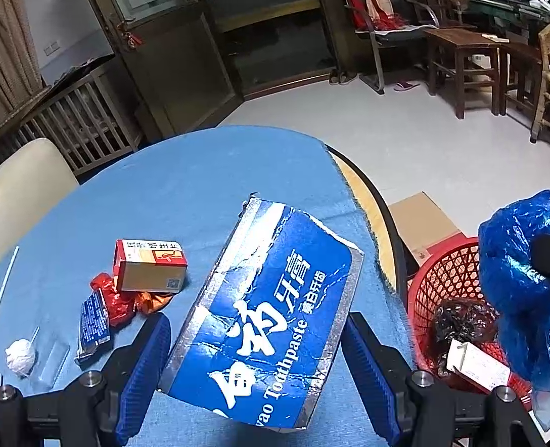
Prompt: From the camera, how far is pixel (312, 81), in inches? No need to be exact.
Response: Approx. 102in.

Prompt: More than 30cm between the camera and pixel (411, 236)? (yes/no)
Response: Yes.

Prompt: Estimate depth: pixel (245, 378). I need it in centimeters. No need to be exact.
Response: Approx. 10cm.

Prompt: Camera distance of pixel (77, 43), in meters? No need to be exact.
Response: Approx. 2.00m.

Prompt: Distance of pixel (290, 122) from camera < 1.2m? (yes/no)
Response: No.

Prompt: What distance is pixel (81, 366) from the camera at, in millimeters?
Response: Approx. 319mm.

